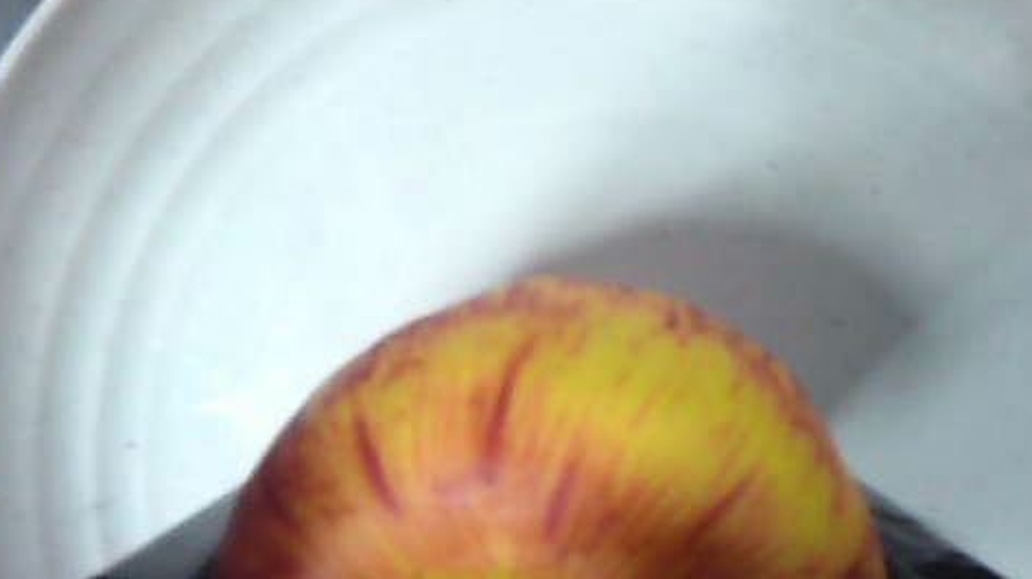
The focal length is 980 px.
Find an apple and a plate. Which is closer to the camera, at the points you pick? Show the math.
Apple: at (565, 512), depth ≈ 7.9 cm
Plate: at (847, 60), depth ≈ 13.4 cm
Compare the depths: 7.9 < 13.4
Answer: apple
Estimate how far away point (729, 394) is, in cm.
8.6
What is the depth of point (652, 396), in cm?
8.4
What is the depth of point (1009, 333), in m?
0.135
